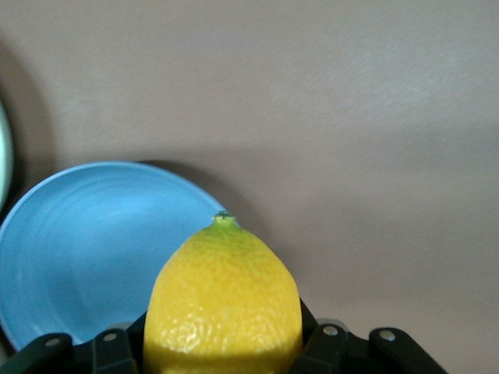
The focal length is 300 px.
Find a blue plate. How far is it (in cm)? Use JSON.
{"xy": [89, 239], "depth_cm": 23.1}
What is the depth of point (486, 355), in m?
0.246
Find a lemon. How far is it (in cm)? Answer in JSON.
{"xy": [224, 315], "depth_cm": 9.6}
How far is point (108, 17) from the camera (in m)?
0.205
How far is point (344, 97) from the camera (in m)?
0.209
